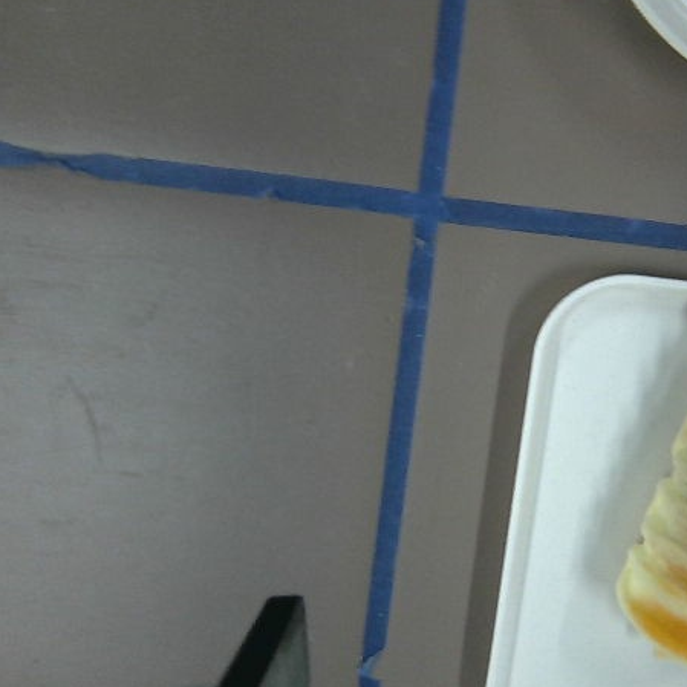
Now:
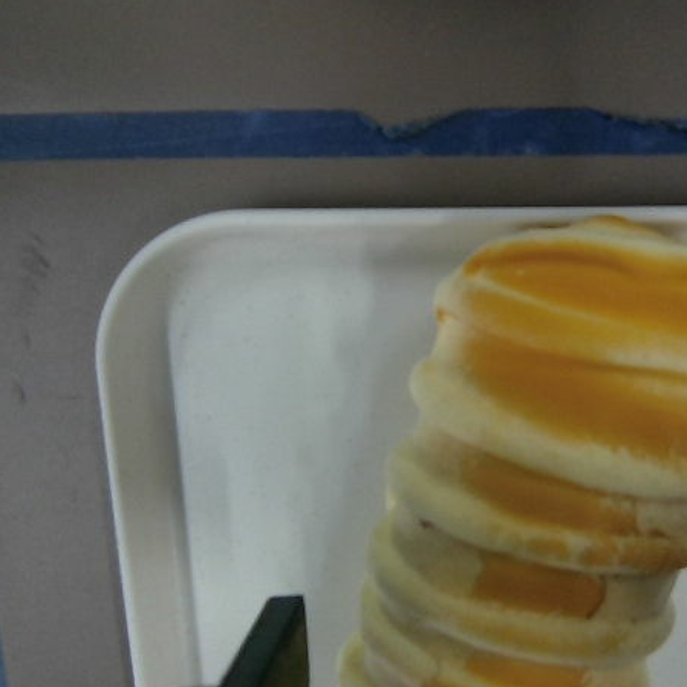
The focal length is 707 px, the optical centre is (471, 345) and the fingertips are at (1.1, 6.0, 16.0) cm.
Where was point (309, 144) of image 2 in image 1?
[662, 241]
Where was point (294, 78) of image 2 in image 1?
[660, 205]
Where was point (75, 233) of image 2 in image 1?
[522, 273]
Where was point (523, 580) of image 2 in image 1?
out of view
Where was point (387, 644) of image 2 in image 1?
out of view
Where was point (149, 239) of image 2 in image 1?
[584, 283]
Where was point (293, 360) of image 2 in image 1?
[629, 360]
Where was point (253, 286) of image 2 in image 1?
[618, 316]
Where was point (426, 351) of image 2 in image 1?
out of view
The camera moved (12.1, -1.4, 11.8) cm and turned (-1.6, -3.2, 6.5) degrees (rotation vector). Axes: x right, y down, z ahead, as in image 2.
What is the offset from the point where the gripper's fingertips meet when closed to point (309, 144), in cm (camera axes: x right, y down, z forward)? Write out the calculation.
Match in image 1: (662, 241)
Lens distortion: small
Corrected for the turn = (662, 241) rotated by (1.6, 3.2, -6.5) degrees = (692, 195)
Shift in x = 692 - 309 = 383 px
Pixels from centre = 692 - 471 = 221 px
Depth = (focal length × move right - pixels from centre × move ahead) / shift = (707 × 12.1 - 221 × 11.8) / 383 = (8554.7 - 2607.8) / 383 = 5946.9 / 383 = 15.5 cm
Right of the camera = (x - centre x) × depth / focal length = (309 - 471) × 15.5 / 707 = -3.6 cm
Down from the camera = (y - centre y) × depth / focal length = (144 - 345) × 15.5 / 707 = -4.4 cm
Offset = (right, down, depth) - fingertips = (-3.6, -4.4, 15.5) - (1.1, 6.0, 16.0) = (-4.7, -10.4, -0.5) cm
Is that point where the fingertips would close? no
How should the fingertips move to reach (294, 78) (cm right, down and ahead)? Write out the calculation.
Match in image 1: (660, 205)
Lens distortion: small
Corrected for the turn = (660, 205) rotated by (1.6, 3.2, -6.5) degrees = (686, 159)
Shift in x = 686 - 294 = 392 px
Pixels from centre = 686 - 471 = 215 px
Depth = (focal length × move right - pixels from centre × move ahead) / shift = (707 × 12.1 - 215 × 11.8) / 392 = (8554.7 - 2537) / 392 = 6017.7 / 392 = 15.4 cm
Right of the camera = (x - centre x) × depth / focal length = (294 - 471) × 15.4 / 707 = -3.9 cm
Down from the camera = (y - centre y) × depth / focal length = (78 - 345) × 15.4 / 707 = -5.8 cm
Offset = (right, down, depth) - fingertips = (-3.9, -5.8, 15.4) - (1.1, 6.0, 16.0) = (-5.0, -11.8, -0.6) cm
Is that point where the fingertips would close? no
